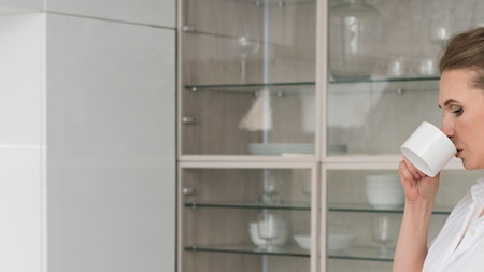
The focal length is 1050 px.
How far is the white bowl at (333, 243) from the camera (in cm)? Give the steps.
Opposite edges: (293, 239), (355, 239)
Physical span: about 20.5 cm
Span in the image = 355 - 293 = 62 px
Depth = focal length * physical span / span in the image = 1050 * 20.5 / 62 = 347.2 cm
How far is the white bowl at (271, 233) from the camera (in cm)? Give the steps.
Opposite edges: (249, 232), (289, 232)
Physical span: about 14.0 cm
Span in the image = 289 - 249 = 40 px
Depth = focal length * physical span / span in the image = 1050 * 14.0 / 40 = 367.5 cm
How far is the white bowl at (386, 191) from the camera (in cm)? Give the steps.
Opposite edges: (365, 192), (403, 192)
Physical span: about 12.4 cm
Span in the image = 403 - 365 = 38 px
Depth = focal length * physical span / span in the image = 1050 * 12.4 / 38 = 342.6 cm
